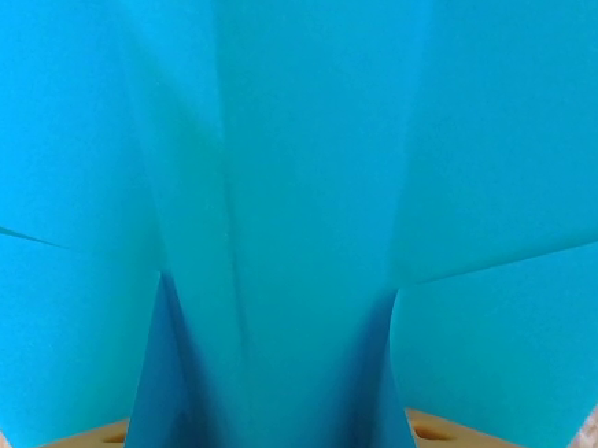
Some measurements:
Could you check if the spot at pixel (527,170) is closer to the camera than 4.3 centimeters?
1: No
2: Yes
1
How far does the paper plane at (280,118) lie from the point of view of this shot?
1: 7.4 centimeters
2: 13.4 centimeters
3: 4.2 centimeters
1
What's the camera depth reading for the spot at pixel (457,143)?
1: 4.0 centimeters
2: 8.3 centimeters
3: 1.9 centimeters
4: 0.9 centimeters
2
Is the spot at pixel (332,191) less than 20 centimeters from the camera?
1: Yes
2: No
1
distance camera the spot at pixel (336,171)
1: 7.8 centimeters
2: 5.3 centimeters
3: 2.4 centimeters
4: 3.6 centimeters
1
What's the length of the vector from the spot at pixel (457,143) to the paper plane at (280,118)?
1: 1.3 centimeters
2: 2.8 centimeters
3: 0.3 centimeters
4: 0.6 centimeters
2
